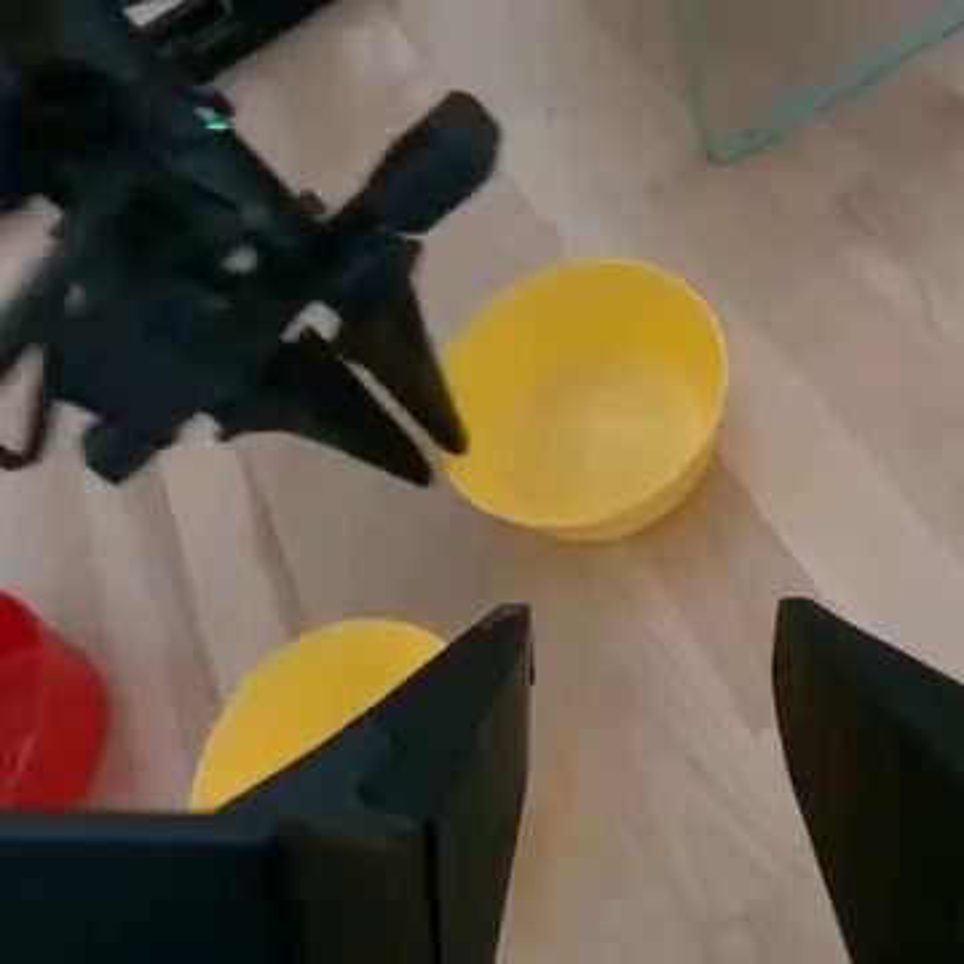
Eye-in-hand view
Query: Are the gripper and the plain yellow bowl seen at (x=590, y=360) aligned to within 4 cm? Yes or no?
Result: Yes.
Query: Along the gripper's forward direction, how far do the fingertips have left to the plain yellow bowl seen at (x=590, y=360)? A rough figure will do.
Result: Around 28 cm.
